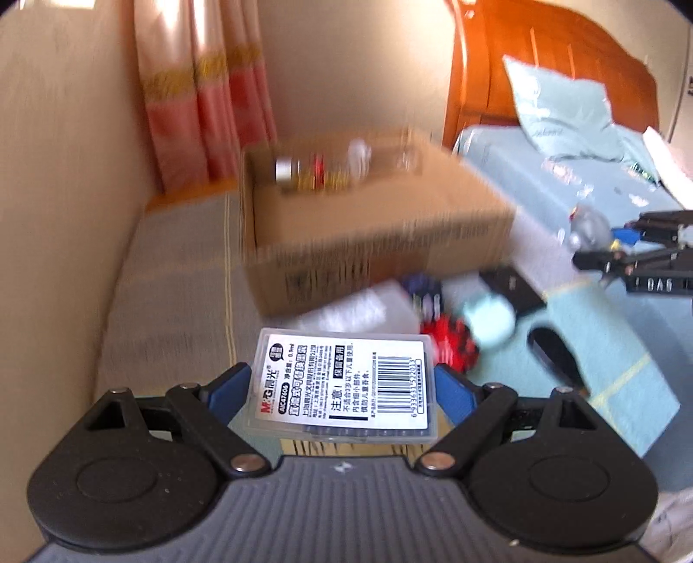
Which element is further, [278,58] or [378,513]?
[278,58]

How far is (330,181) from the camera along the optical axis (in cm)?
40.5

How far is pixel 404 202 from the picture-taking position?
388 millimetres

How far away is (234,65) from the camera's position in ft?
1.77

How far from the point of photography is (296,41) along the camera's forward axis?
82.0 cm

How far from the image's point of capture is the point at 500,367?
0.24 meters

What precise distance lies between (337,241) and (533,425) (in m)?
0.18

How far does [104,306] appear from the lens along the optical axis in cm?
28.6

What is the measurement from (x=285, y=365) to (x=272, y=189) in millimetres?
330

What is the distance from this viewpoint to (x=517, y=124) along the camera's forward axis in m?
1.00

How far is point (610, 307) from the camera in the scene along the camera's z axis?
11.24 inches

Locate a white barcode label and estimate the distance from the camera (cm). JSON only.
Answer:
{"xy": [344, 383], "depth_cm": 13.6}

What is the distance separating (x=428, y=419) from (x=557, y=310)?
251 millimetres

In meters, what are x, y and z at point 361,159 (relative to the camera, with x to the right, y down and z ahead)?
(0.025, -0.174, 0.404)

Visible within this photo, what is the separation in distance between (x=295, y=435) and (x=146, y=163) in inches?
21.54

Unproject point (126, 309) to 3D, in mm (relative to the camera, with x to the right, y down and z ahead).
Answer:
(-226, 19, 283)

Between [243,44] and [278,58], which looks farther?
[278,58]

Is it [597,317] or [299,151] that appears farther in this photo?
[299,151]
